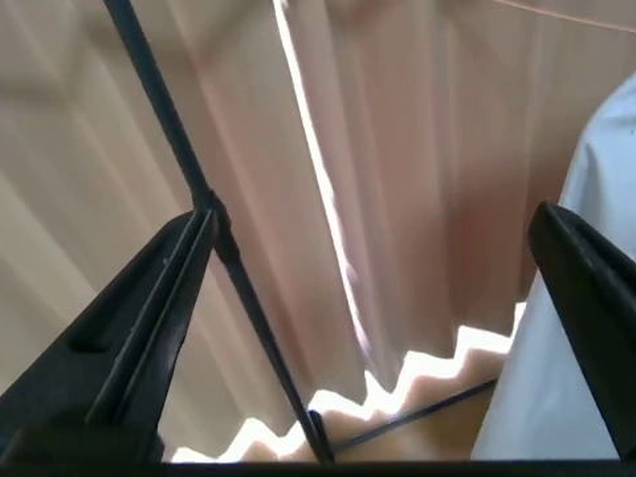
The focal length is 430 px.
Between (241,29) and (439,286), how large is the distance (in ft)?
2.216

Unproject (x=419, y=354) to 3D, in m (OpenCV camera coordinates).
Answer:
(0.271, 0.309, 1.143)

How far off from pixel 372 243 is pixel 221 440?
68.2 cm

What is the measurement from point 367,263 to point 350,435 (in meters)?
0.524

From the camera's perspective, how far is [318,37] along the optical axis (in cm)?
56.4

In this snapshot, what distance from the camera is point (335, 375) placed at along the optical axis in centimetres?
107.7

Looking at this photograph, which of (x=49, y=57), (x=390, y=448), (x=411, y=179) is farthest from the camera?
(x=390, y=448)

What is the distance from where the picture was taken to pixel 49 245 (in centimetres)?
65.8

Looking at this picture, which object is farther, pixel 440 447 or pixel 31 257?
pixel 440 447

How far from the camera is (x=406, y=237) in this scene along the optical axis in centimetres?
84.7

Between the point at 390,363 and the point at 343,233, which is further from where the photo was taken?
the point at 390,363

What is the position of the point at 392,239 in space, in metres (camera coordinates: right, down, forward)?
(0.147, 0.000, 0.840)

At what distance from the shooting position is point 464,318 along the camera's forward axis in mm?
1077

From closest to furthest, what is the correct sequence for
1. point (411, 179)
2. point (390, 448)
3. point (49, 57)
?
point (49, 57) → point (411, 179) → point (390, 448)

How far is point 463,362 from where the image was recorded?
45.94 inches

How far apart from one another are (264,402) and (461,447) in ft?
1.624

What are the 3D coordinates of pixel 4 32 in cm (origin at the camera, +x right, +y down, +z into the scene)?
(-35.2, -23.2, 49.8)

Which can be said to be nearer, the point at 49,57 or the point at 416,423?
the point at 49,57

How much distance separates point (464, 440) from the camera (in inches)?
40.99

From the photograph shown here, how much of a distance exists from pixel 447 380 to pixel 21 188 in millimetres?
1030

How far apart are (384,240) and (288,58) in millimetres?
391

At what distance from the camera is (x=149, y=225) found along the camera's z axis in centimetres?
69.9

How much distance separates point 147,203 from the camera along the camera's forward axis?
67.2 cm
